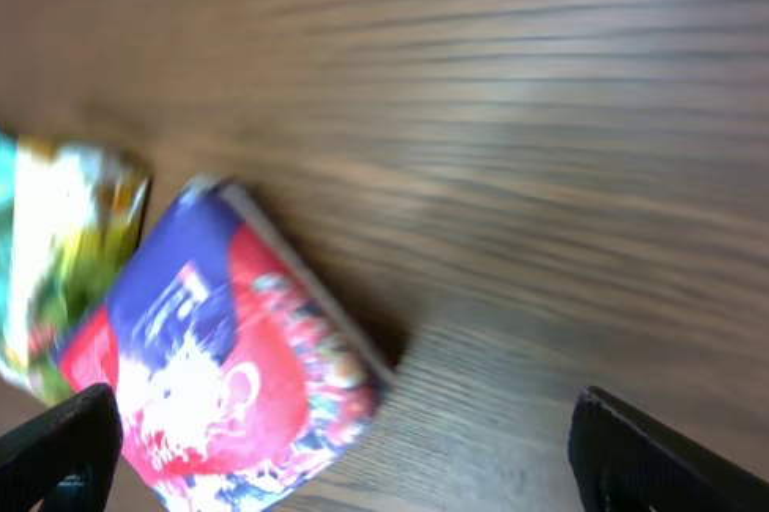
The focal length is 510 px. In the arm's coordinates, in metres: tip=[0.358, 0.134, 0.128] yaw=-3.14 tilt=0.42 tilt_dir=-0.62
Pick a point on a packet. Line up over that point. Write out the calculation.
Packet: at (43, 196)
Going straight down, the gripper lands at: (451, 251)
Gap right in the picture: about -0.189 m
Gap up in the picture: about 0.020 m
Picture right, in the arm's axes = (cos(yaw), sin(yaw)) = (cos(-3.14), sin(-3.14)) = (-1.000, -0.002)
Picture up, in the arm's axes = (-sin(yaw), cos(yaw)) = (0.002, -1.000)
Move = gap right * picture right + gap up * picture up = -0.189 * (-1.000, -0.002) + 0.020 * (0.002, -1.000) = (0.189, -0.020) m
Target = tip + move = (0.358, 0.134) + (0.189, -0.020) = (0.547, 0.114) m
Length of the move = sqrt(0.189^2 + (-0.020)^2) = 0.190 m
Lined up already (within 0.02 m)? 0.190 >= 0.02, so no
